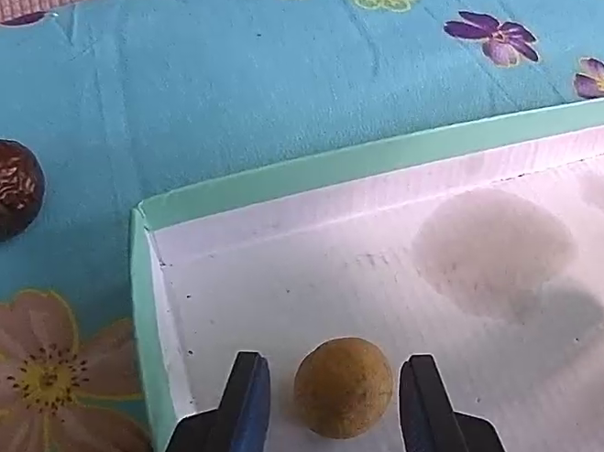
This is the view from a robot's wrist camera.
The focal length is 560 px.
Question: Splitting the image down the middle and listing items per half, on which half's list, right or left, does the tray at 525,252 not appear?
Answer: left

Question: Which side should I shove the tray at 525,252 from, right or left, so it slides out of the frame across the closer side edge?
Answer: left

